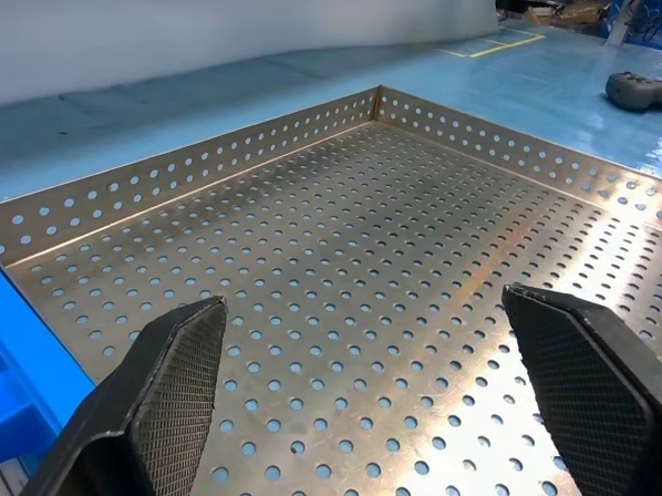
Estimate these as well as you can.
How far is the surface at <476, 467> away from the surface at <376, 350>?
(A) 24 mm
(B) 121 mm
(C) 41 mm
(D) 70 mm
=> D
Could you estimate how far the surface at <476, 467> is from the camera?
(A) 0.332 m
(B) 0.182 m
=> B
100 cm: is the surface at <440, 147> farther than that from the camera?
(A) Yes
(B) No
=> B
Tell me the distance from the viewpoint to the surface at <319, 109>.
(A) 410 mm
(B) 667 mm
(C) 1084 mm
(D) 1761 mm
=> A
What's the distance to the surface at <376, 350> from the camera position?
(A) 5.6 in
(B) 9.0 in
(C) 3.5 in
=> B
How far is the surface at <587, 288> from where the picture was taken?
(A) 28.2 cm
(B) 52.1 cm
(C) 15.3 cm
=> A
